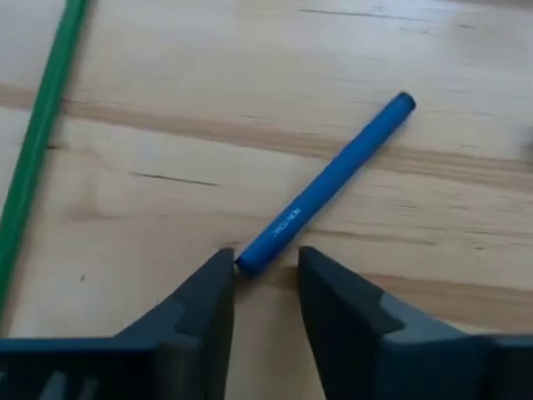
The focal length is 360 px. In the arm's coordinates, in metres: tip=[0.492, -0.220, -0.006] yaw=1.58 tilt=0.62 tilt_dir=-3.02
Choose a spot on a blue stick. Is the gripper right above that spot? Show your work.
Blue stick: at (253, 261)
Going straight down, the gripper lands at: (271, 261)
Gap right in the picture ≈ -0.005 m
Gap up in the picture ≈ -0.001 m
Picture right, in the arm's axes = (cos(yaw), sin(yaw)) = (cos(1.58), sin(1.58)) = (-0.009, 1.000)
Picture up, in the arm's axes = (-sin(yaw), cos(yaw)) = (-1.000, -0.009)
Move = gap right × picture right + gap up × picture up = -0.005 × (-0.009, 1.000) + (-0.001) × (-1.000, -0.009) = (0.001, -0.005) m
Goal = tip + move = (0.492, -0.220) + (0.001, -0.005) = (0.493, -0.225) m
Distance to move = √(0.001² + (-0.005)²) = 0.005 m
Lined up (within 0.02 m)? 0.005 < 0.02, so yes
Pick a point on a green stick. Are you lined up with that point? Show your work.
Green stick: at (21, 190)
Going straight down, the gripper lands at: (271, 261)
Gap right in the picture ≈ -0.077 m
Gap up in the picture ≈ 0.021 m
Picture right, in the arm's axes = (cos(yaw), sin(yaw)) = (cos(1.58), sin(1.58)) = (-0.009, 1.000)
Picture up, in the arm's axes = (-sin(yaw), cos(yaw)) = (-1.000, -0.009)
Move = gap right × picture right + gap up × picture up = -0.077 × (-0.009, 1.000) + 0.021 × (-1.000, -0.009) = (-0.020, -0.077) m
Goal = tip + move = (0.492, -0.220) + (-0.020, -0.077) = (0.472, -0.297) m
Distance to move = √((-0.020)² + (-0.077)²) = 0.080 m
Lined up (within 0.02 m)? 0.080 ≥ 0.02, so no
